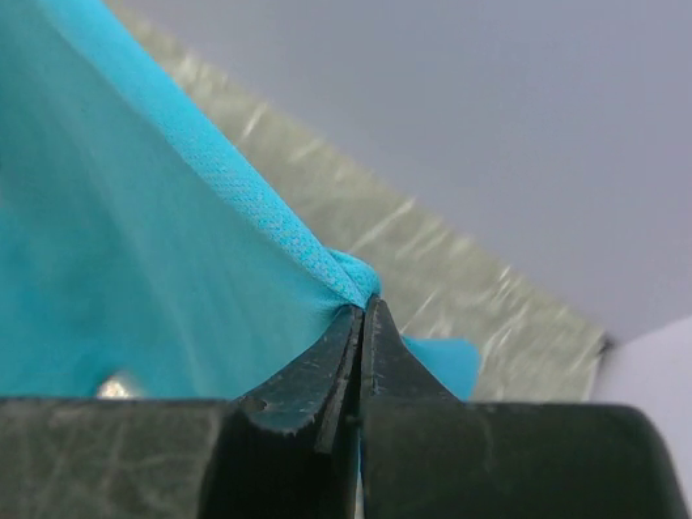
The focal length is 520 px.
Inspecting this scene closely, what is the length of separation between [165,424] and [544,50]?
517mm

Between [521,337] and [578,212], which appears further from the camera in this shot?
[521,337]

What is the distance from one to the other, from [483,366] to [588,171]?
0.262 metres

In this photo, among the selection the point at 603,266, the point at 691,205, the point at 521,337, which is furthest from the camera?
the point at 521,337

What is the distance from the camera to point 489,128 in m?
0.560

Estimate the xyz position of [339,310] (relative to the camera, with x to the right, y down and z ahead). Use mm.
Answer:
(-2, 13, 137)

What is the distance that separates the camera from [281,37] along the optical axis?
24.40 inches

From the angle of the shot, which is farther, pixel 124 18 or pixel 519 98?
pixel 124 18

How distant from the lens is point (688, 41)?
39.5cm

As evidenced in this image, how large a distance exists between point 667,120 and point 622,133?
1.67 inches

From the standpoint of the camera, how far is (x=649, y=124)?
0.462 m

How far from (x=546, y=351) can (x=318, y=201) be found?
35.6cm

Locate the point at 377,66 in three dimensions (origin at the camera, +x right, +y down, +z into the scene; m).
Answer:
(0.036, -0.220, 0.579)

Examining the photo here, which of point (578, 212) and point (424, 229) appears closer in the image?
point (578, 212)

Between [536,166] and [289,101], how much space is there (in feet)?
1.096

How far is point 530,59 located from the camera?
0.478m

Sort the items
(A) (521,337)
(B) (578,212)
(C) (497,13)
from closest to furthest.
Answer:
(C) (497,13), (B) (578,212), (A) (521,337)

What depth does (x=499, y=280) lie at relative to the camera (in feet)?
2.265

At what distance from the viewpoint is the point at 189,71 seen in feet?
2.293

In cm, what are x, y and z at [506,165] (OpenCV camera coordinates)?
(18.7, -11.0, 58.5)

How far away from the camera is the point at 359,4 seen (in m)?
0.532

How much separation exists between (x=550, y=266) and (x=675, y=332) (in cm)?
17.1

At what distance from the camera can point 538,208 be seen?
23.93 inches
